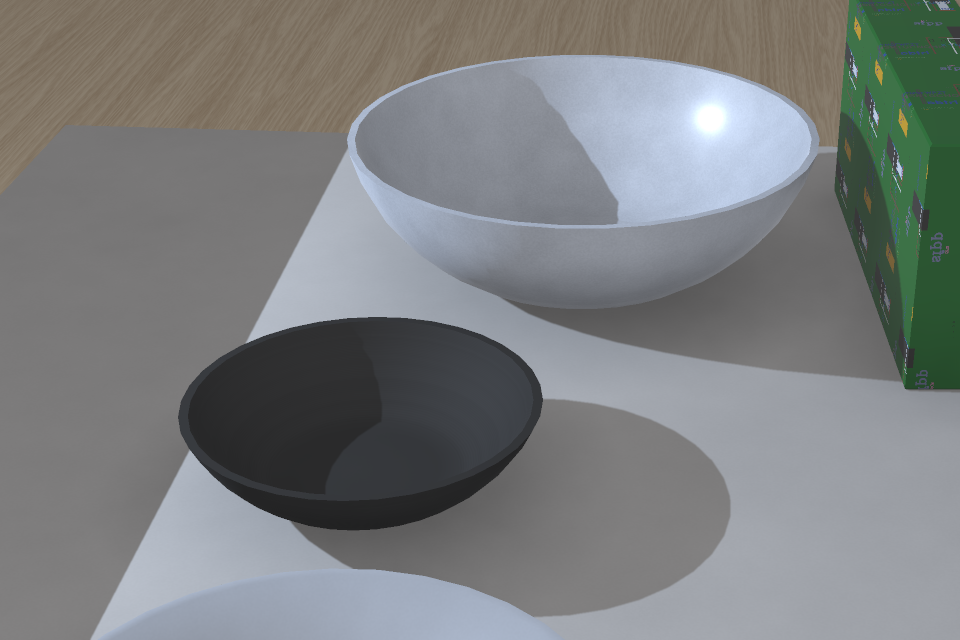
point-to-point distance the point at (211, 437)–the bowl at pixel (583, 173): 25.5 cm.
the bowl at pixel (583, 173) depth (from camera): 74.6 cm.
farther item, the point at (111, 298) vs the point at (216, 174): The point at (216, 174).
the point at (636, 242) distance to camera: 59.9 cm.
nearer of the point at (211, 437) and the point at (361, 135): The point at (211, 437).
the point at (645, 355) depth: 63.0 cm.
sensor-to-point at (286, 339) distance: 58.7 cm.
